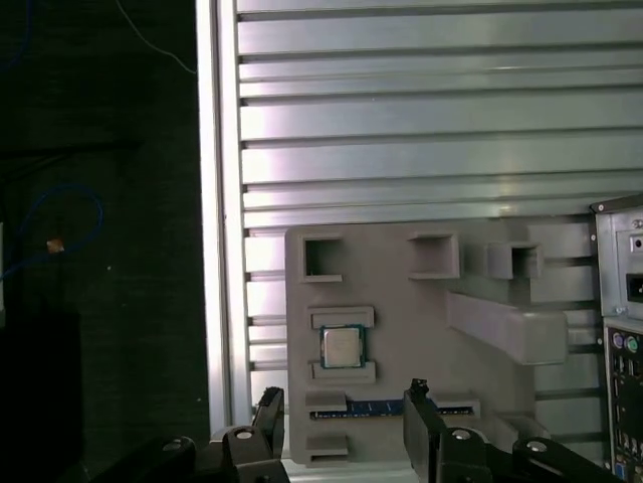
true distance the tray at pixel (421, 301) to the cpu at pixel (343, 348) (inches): 3.2
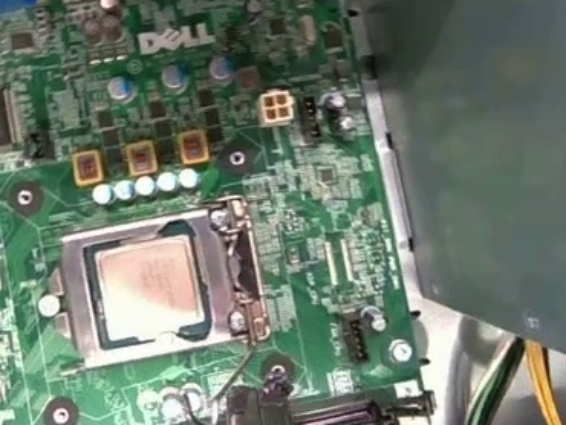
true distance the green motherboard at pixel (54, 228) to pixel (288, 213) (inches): 3.2
